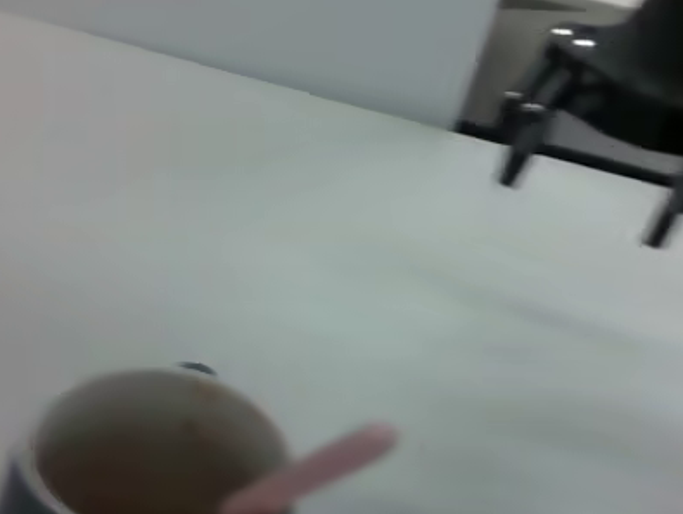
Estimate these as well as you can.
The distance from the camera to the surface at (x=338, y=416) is 0.466 m.
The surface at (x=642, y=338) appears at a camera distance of 0.596 m.
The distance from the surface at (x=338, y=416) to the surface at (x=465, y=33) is 0.398 m.
